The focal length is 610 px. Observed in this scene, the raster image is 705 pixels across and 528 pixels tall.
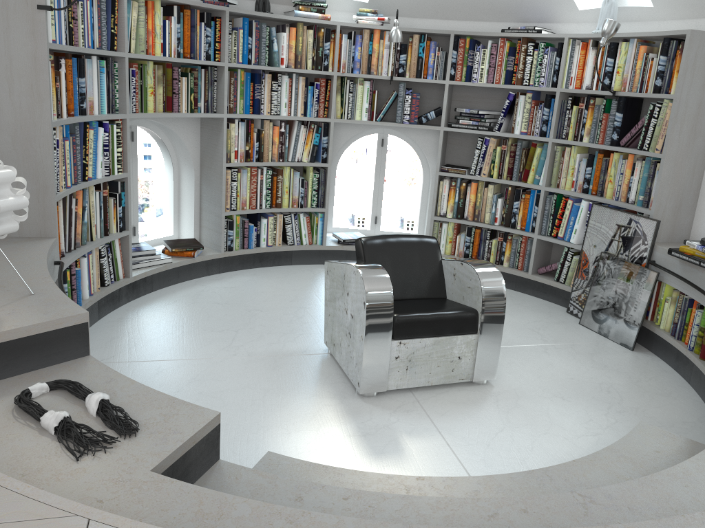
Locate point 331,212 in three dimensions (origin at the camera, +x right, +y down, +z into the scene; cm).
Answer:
(-20, -32, 585)

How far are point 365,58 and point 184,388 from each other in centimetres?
315

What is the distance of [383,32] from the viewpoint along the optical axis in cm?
510

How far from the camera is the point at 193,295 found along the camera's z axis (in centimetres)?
446

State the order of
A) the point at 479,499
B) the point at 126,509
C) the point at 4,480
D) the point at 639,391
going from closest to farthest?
the point at 4,480 → the point at 126,509 → the point at 479,499 → the point at 639,391

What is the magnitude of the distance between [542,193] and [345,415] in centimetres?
271

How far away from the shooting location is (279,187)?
514 cm

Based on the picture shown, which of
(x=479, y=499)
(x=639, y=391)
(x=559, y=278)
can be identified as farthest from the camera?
(x=559, y=278)

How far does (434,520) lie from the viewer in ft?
5.91

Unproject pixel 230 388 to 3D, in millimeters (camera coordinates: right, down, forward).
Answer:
(-631, 744, 3169)

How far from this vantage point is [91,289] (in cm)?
381

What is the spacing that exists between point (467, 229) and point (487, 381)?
208 cm

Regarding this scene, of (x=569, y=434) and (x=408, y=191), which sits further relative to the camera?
(x=408, y=191)

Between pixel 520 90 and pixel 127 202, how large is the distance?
3260 millimetres

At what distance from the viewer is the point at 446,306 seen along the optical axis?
11.0 feet

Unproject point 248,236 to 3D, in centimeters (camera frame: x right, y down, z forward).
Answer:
(-87, -7, 512)

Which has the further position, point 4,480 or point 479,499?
point 479,499

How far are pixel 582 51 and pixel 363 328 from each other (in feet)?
9.34

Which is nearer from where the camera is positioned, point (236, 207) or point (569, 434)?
point (569, 434)

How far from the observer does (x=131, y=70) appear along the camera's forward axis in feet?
13.0

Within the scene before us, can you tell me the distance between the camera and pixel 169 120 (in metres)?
4.72

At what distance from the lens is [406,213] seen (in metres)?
32.1

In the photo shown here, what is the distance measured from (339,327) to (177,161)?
2413mm
